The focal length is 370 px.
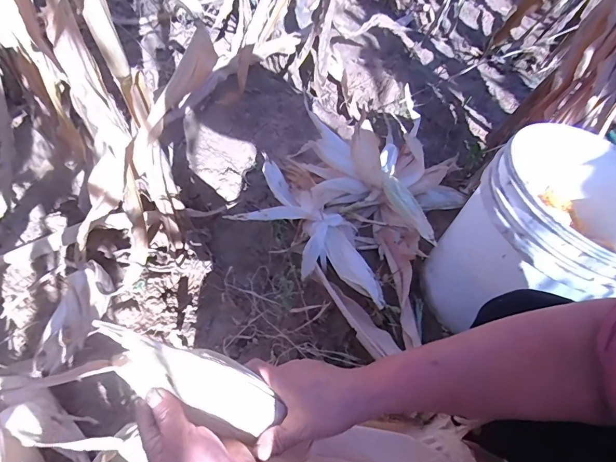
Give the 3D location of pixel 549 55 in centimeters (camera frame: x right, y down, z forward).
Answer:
(95.8, -69.5, 148.5)

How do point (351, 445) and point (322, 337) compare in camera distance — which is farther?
point (322, 337)

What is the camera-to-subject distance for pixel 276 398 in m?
0.364

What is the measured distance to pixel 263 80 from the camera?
4.134 ft

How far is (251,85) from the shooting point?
122.2cm

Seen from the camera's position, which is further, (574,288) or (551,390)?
(574,288)

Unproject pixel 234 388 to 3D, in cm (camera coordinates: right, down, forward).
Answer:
(-6.6, 14.2, 33.8)

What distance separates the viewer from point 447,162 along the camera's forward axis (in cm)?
101.5

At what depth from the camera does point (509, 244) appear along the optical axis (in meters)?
0.587

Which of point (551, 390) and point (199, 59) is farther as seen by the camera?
point (199, 59)

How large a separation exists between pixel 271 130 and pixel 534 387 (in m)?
1.001

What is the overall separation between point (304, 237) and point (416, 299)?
0.288 meters

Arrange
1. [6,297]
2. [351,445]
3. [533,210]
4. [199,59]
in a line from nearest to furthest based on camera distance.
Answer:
[351,445]
[199,59]
[533,210]
[6,297]

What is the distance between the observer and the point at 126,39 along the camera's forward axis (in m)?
1.246

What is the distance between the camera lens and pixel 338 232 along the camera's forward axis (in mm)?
875

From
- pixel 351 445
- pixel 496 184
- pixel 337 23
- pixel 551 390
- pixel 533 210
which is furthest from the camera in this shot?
pixel 337 23

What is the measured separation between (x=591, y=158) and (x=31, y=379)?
3.703 ft

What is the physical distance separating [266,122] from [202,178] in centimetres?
30.1

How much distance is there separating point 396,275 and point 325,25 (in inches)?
33.06

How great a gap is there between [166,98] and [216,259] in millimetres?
512

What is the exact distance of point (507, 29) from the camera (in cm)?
154.4

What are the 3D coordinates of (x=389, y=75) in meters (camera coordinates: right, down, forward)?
(0.301, -0.574, 1.379)

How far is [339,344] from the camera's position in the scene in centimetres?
83.8
